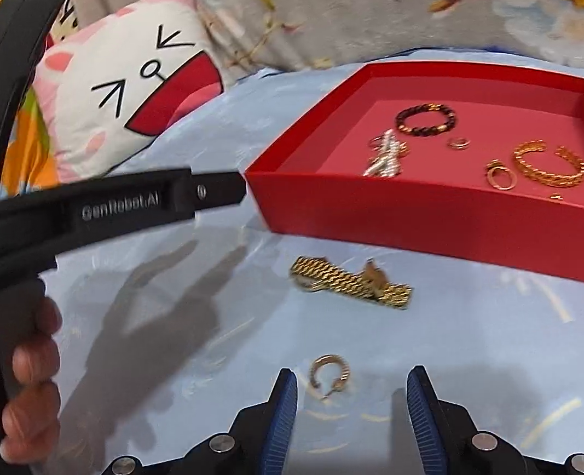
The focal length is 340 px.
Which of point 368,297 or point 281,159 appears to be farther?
point 281,159

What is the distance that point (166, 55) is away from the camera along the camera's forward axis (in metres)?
0.499

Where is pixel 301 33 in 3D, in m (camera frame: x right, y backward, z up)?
(0.001, -0.517, 0.359)

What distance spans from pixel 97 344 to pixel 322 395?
17.5cm

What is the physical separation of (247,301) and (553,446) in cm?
17.2

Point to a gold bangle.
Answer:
(549, 165)

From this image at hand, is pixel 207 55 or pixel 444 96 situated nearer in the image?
pixel 444 96

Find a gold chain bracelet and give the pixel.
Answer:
(350, 282)

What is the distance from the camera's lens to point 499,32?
358 mm

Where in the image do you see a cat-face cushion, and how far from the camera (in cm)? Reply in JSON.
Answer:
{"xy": [142, 74], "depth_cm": 48.6}

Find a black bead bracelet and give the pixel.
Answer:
(426, 121)

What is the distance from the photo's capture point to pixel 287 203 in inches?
8.10

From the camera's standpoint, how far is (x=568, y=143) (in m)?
0.217

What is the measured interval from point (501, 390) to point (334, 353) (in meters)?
0.078

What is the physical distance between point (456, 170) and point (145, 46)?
541mm

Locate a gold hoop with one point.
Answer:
[329, 373]

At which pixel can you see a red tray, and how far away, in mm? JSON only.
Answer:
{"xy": [459, 228], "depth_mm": 155}

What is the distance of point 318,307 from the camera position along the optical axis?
0.174m

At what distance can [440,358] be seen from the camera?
13.1cm

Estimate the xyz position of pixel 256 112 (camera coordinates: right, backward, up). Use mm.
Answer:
(-53, -453, 176)

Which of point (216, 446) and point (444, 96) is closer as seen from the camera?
point (216, 446)

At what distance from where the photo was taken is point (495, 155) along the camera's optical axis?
0.755 ft

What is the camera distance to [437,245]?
17.0cm
